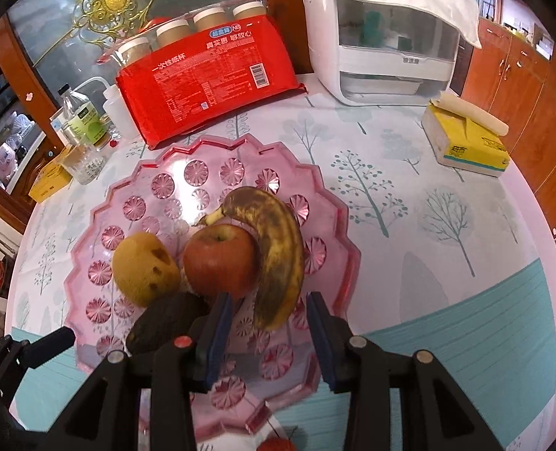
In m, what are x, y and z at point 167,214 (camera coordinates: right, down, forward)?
(-0.125, -0.014, 0.241)

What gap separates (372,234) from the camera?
0.223 m

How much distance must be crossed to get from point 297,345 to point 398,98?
16.28 inches

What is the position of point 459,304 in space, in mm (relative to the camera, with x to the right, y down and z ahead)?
(185, 76, 170)

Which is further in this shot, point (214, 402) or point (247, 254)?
point (247, 254)

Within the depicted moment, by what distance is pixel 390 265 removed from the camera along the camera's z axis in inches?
8.02

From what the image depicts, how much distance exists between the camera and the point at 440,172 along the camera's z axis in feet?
0.832

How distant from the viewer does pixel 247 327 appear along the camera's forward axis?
180 millimetres

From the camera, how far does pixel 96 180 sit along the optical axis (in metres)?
0.346

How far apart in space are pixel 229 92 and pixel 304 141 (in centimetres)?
14.5

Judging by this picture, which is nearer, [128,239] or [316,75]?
[128,239]

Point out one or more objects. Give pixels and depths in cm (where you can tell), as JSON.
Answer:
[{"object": "pink scalloped plate", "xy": [337, 250], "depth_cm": 15.3}, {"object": "yellow tissue box", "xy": [465, 144]}, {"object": "dark avocado", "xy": [166, 327], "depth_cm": 13.6}, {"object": "red apple", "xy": [221, 261], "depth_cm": 16.7}, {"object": "white appliance", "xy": [390, 38]}, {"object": "yellow pear", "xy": [144, 268], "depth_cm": 16.3}]

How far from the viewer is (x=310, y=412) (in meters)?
0.145

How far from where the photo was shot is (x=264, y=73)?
31.7 cm

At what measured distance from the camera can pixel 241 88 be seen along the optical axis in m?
0.319

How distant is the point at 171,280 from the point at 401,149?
324 mm

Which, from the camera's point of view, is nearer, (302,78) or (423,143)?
(423,143)

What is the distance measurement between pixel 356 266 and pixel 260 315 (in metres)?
0.074
